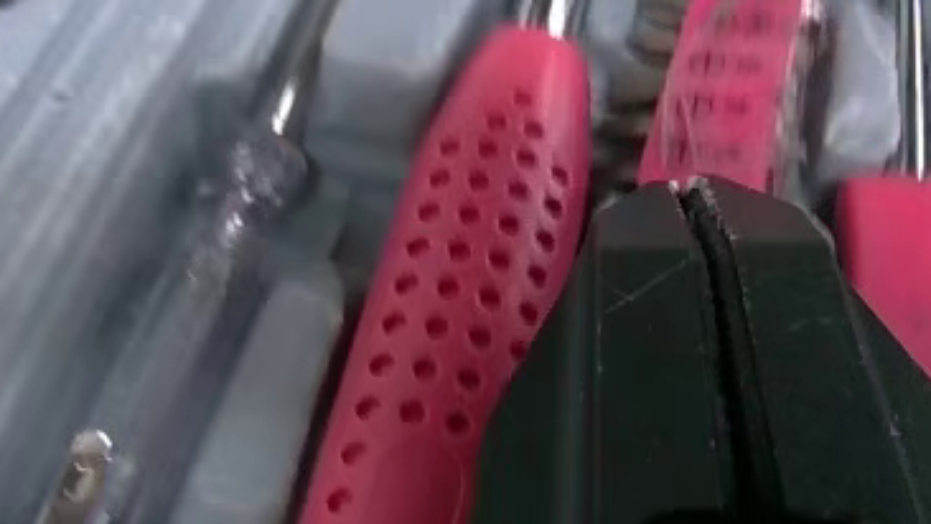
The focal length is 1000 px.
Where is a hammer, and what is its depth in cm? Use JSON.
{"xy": [540, 110], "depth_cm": 12.2}
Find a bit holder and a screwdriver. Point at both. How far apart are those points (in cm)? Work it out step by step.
Bit holder: at (728, 39), depth ~ 13.5 cm
Screwdriver: at (914, 268), depth ~ 11.9 cm
Offset in the image plane ~ 3.5 cm
Depth offset = 13.5 - 11.9 = 1.6 cm
Total distance = sqrt(offset in the image plane**2 + depth offset**2) = sqrt(3.5**2 + 1.6**2) = 3.8 cm
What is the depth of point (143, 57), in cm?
12.7
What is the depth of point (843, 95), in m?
0.138
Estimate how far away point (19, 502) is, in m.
0.099
